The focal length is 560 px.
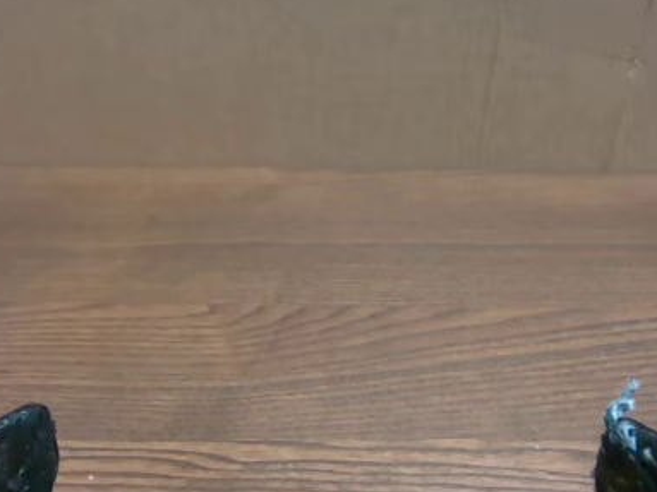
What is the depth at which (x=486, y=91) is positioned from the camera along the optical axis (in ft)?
1.902

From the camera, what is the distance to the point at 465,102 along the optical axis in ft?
1.922

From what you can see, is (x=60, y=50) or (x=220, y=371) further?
(x=60, y=50)

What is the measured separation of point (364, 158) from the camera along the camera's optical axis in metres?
0.618

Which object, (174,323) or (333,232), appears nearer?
(174,323)

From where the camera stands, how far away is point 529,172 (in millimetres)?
614

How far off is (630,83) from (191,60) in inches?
17.98

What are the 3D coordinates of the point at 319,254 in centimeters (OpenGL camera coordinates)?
(-0.7, -0.7, -46.6)

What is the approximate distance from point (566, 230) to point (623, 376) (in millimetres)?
189

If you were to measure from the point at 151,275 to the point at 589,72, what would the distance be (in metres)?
0.474

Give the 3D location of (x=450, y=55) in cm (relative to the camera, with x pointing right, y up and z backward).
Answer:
(12.4, 19.3, -56.2)

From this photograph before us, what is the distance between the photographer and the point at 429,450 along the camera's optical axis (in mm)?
296

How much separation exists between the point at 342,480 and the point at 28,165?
53.2 cm

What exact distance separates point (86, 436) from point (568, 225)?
1.399 ft

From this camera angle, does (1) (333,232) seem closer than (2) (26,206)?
Yes

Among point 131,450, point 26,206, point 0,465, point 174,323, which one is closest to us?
point 0,465

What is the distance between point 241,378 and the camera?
34.1cm

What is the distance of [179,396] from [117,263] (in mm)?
167

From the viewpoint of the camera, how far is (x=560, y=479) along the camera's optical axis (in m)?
0.281

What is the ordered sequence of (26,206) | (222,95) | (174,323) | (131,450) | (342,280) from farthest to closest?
(222,95) → (26,206) → (342,280) → (174,323) → (131,450)

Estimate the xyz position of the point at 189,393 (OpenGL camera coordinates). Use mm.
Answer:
(-82, -87, -331)

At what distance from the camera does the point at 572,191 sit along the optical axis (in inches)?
22.64

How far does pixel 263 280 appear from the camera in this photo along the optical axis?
433 mm
